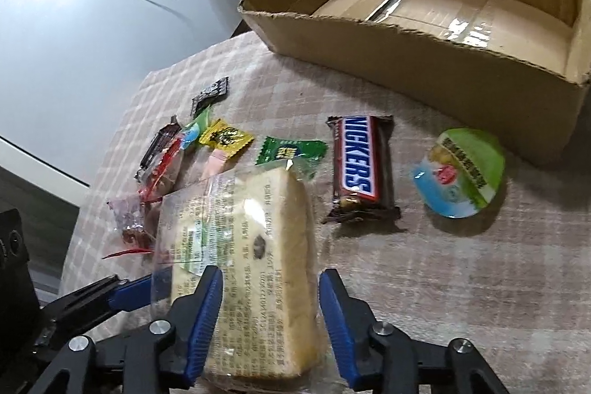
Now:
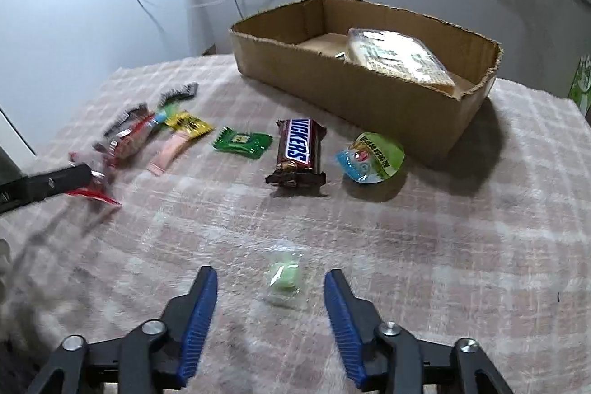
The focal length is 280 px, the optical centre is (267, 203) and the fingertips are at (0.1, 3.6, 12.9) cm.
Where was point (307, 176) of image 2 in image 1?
[375, 213]
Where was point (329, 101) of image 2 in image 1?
[388, 77]
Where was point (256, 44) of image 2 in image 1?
[272, 21]
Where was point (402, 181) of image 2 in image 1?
[502, 196]
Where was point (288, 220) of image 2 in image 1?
[355, 276]
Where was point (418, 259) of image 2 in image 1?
[516, 323]
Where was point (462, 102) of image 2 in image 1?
[583, 89]
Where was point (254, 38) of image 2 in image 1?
[267, 15]
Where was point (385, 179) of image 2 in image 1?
[481, 208]
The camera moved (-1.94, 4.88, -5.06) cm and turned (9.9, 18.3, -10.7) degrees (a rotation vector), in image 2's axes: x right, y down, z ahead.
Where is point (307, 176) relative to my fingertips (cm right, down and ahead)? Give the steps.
In image 1: (375, 213)
Lens distortion: small
Without the rotation = (375, 213) rotated by (-9.9, -18.3, 10.7) degrees = (274, 271)
Parallax in y = 271 − 176 = 95 px
Pixels from centre = 271 − 203 = 68 px
Depth = (focal length × move down − pixels from centre × move ahead) / parallax = (280 × 4.88 − 68 × (-5.06)) / 95 = (1366.4 − (-344.08)) / 95 = 1710.48 / 95 = 18.0 cm
Right of the camera = (x − centre x) × depth / focal length = (307 − 267) × 18.0 / 280 = 2.6 cm
Down from the camera = (y − centre y) × depth / focal length = (176 − 203) × 18.0 / 280 = -1.7 cm
Offset = (right, down, depth) − fingertips = (2.6, -1.7, 18.0) − (0.1, 3.6, 12.9) = (2.5, -5.3, 5.1) cm
Between the fingers? no
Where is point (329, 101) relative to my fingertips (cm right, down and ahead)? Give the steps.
In image 1: (388, 77)
Lens distortion: large, but it has little effect on this depth
Without the rotation = (388, 77) rotated by (-9.9, -18.3, 10.7) degrees = (302, 153)
Parallax in y = 153 − 101 = 52 px
Pixels from centre = 153 − 203 = -50 px
Depth = (focal length × move down − pixels from centre × move ahead) / parallax = (280 × 4.88 − (-50) × (-5.06)) / 52 = (1366.4 − 253) / 52 = 1113.4 / 52 = 21.4 cm
Right of the camera ≈ 5.1 cm
Down from the camera ≈ -8.4 cm
Offset = (right, down, depth) − fingertips = (5.1, -8.4, 21.4) − (0.1, 3.6, 12.9) = (5.0, -12.0, 8.5) cm
Between the fingers? no
